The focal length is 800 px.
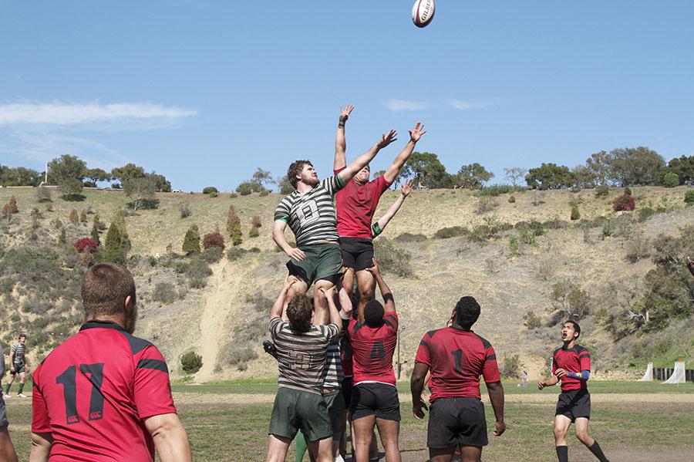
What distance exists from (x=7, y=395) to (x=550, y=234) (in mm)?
52001

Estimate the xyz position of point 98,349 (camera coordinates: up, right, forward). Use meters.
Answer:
(-0.64, -1.33, 4.30)

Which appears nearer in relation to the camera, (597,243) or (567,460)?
(567,460)

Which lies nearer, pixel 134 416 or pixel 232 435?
pixel 134 416

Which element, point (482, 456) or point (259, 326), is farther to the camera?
point (259, 326)

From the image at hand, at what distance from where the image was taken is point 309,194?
32.6 ft

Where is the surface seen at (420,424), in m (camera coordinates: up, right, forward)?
(-4.38, 1.67, 18.16)

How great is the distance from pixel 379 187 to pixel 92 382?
7.95 metres

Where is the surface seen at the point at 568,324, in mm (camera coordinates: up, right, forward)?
(-1496, 3554, 12859)

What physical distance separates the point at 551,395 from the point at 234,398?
37.2ft

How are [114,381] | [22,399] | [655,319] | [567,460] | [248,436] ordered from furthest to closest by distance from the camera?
[655,319]
[22,399]
[248,436]
[567,460]
[114,381]

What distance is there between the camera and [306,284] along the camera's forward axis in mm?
9586

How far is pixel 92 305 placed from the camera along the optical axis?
4.40m

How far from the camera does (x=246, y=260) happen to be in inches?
2965

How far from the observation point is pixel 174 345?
59938mm

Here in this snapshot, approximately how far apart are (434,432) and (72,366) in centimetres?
518

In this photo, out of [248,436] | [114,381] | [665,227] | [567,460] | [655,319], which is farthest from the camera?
[665,227]

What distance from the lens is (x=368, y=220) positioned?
11.8 meters

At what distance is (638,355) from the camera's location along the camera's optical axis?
47219mm

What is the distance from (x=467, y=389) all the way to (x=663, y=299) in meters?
46.5

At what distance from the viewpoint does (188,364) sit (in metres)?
54.8

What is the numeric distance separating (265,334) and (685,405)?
126 ft

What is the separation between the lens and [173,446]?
13.6 ft
